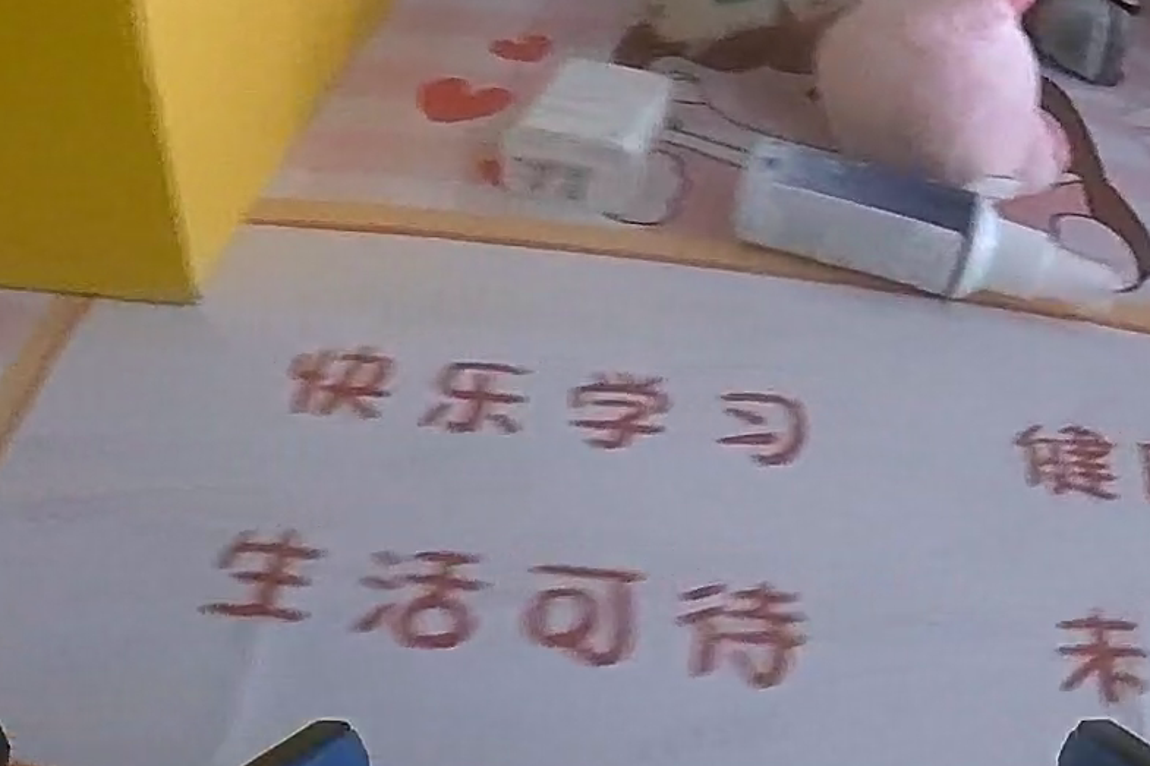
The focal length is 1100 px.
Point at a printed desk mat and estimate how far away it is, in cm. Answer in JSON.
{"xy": [746, 523], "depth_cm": 26.5}
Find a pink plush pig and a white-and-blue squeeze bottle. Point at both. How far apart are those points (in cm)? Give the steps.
Pink plush pig: at (936, 84), depth ≈ 31.6 cm
White-and-blue squeeze bottle: at (878, 223), depth ≈ 31.4 cm
Gap in the image plane ≈ 5.0 cm
Depth gap = 31.6 − 31.4 = 0.2 cm
Distance = √(gap in the image plane² + depth gap²) = √(5.0² + 0.2²) = 5.0 cm
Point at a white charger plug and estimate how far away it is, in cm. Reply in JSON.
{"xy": [585, 135], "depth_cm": 32.4}
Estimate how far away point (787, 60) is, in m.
0.422
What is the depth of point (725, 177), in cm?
36.3
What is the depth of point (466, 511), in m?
0.257
